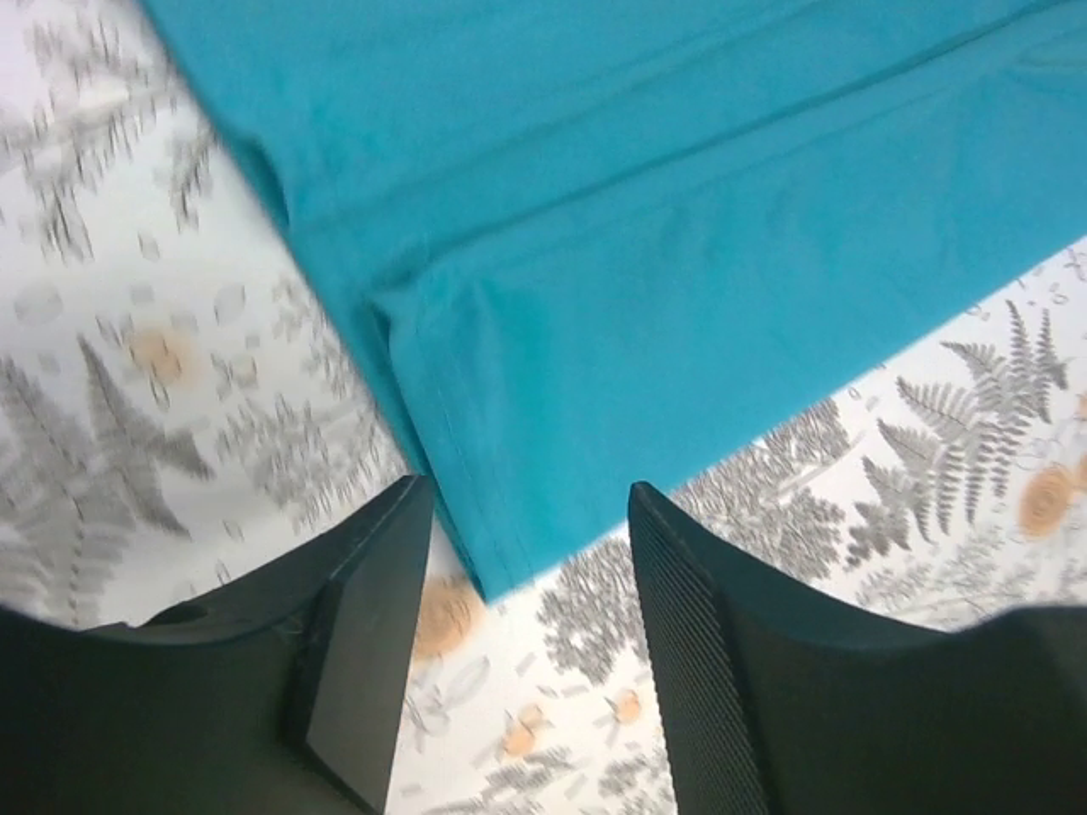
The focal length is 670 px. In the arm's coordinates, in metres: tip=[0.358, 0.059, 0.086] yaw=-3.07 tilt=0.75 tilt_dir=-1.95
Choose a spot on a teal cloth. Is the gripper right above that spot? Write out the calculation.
Teal cloth: at (598, 236)
Spot straight below the gripper: (443, 426)
Gap right in the image: about 0.052 m
Gap up in the image: about 0.060 m
Image right, in the arm's axes = (cos(yaw), sin(yaw)) = (cos(-3.07), sin(-3.07)) = (-0.997, -0.072)
Image up, in the arm's axes = (-sin(yaw), cos(yaw)) = (0.072, -0.997)
Move = gap right * image right + gap up * image up = 0.052 * (-0.997, -0.072) + 0.060 * (0.072, -0.997) = (-0.048, -0.064) m
Target = tip + move = (0.358, 0.059) + (-0.048, -0.064) = (0.310, -0.005) m
Distance to move = sqrt((-0.048)^2 + (-0.064)^2) = 0.080 m
Lined up (within 0.02 m)? 0.080 >= 0.02, so no
